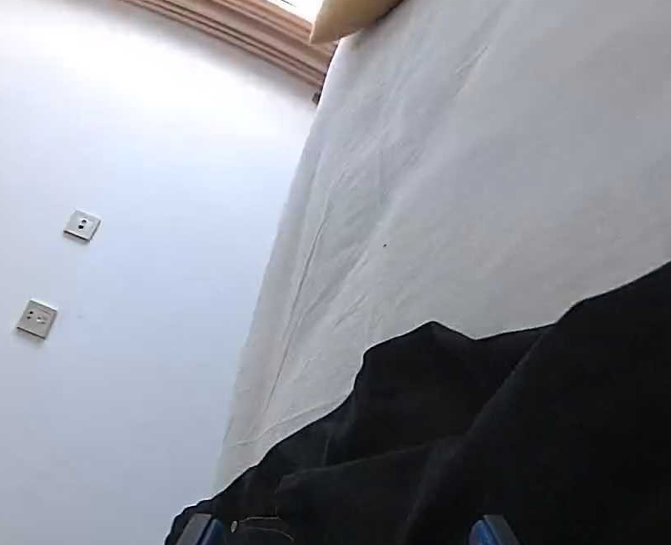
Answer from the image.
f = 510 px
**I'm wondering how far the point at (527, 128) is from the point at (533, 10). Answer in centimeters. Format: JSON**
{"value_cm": 16.6}

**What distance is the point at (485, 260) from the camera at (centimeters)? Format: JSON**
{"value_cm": 27.1}

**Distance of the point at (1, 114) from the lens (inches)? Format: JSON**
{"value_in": 55.8}

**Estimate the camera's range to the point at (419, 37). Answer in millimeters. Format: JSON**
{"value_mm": 628}

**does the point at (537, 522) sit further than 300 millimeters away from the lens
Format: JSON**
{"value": false}

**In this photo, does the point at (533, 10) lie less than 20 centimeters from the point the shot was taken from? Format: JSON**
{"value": false}

